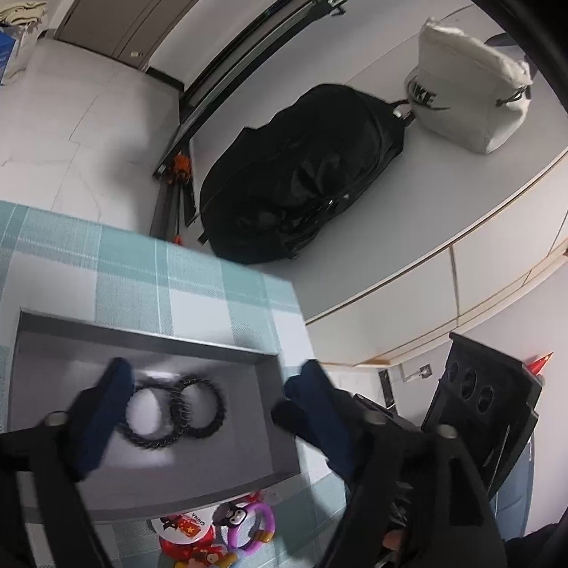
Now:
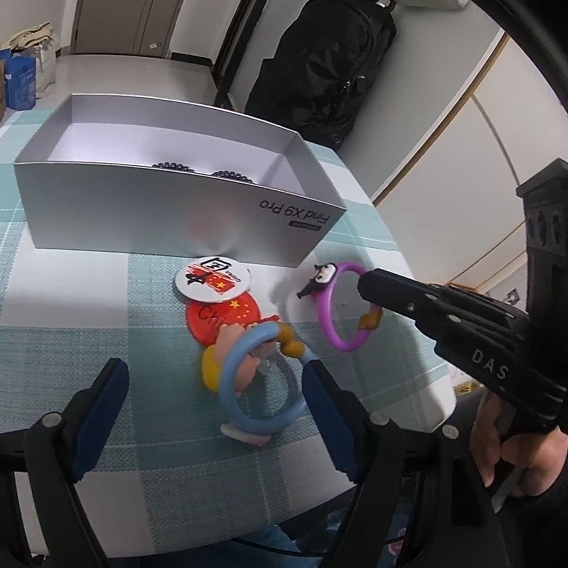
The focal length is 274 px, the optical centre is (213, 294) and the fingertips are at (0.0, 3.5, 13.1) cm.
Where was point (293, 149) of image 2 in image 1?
[264, 363]
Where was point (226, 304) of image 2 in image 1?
[194, 545]
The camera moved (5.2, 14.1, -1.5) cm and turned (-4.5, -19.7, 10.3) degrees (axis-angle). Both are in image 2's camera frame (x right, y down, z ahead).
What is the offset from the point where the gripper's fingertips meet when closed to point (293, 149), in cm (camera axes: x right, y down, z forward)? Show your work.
In image 1: (264, 363)
Lens distortion: too large to triangulate
Estimated depth ≈ 19.3 cm
Right of the camera ≈ 6.5 cm
Down from the camera ≈ -11.8 cm
From the fingertips = (right, down, depth) - fingertips = (6.5, -11.8, 19.3) - (0.0, 3.5, 13.1) = (6.5, -15.3, 6.2) cm
Between the fingers? no
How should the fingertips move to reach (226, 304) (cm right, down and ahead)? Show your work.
In image 1: (194, 545)
Lens distortion: too large to triangulate
Estimated depth ≈ 15.2 cm
Right of the camera = (x - centre x) * depth / focal length = (226 - 213) * 15.2 / 274 = 0.7 cm
Down from the camera = (y - centre y) * depth / focal length = (304 - 294) * 15.2 / 274 = 0.6 cm
From the fingertips = (right, down, depth) - fingertips = (0.7, 0.6, 15.2) - (0.0, 3.5, 13.1) = (0.7, -2.9, 2.1) cm
Between the fingers? no
